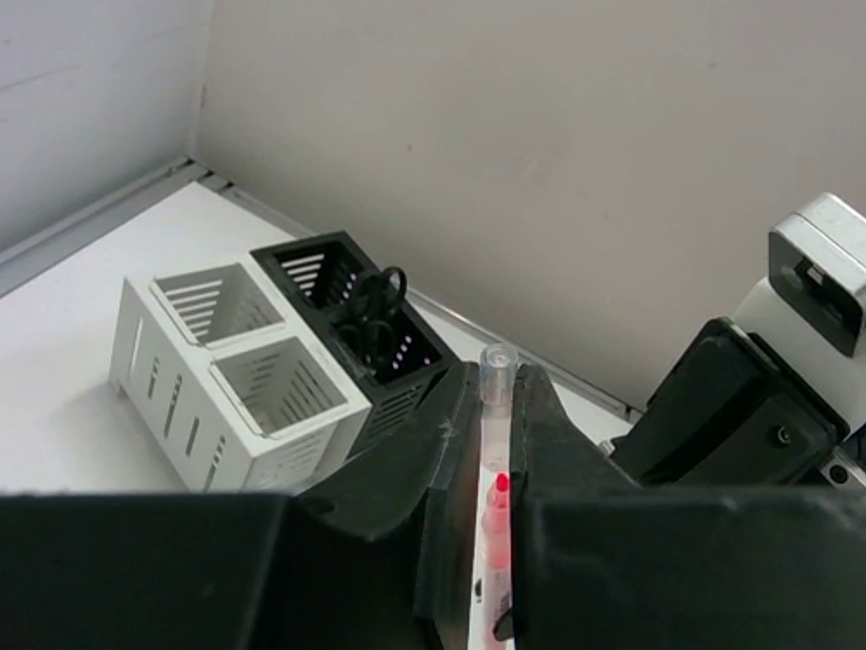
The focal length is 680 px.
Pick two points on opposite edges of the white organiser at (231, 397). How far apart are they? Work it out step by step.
Real size ≈ 14.5 cm
Opposite edges: (153, 431), (302, 323)
Apparent size = sqrt((302 - 153)^2 + (431 - 323)^2) = 184 px
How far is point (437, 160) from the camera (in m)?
0.82
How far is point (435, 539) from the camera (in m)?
0.08
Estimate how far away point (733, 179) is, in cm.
75.0
